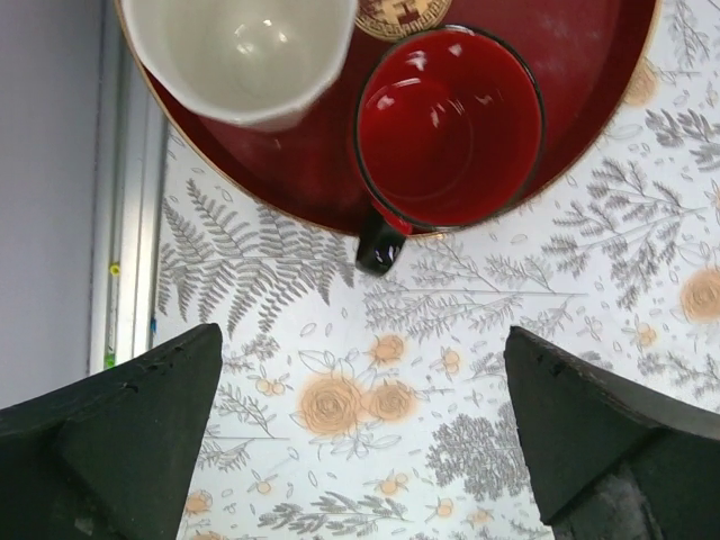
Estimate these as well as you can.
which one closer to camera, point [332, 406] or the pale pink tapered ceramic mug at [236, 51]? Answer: the pale pink tapered ceramic mug at [236, 51]
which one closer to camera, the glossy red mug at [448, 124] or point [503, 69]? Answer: point [503, 69]
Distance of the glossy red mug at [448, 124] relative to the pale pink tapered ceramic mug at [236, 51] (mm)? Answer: around 130 mm
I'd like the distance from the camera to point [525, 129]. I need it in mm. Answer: around 227 mm
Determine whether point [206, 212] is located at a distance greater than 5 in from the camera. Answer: yep
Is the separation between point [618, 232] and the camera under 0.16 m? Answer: nope
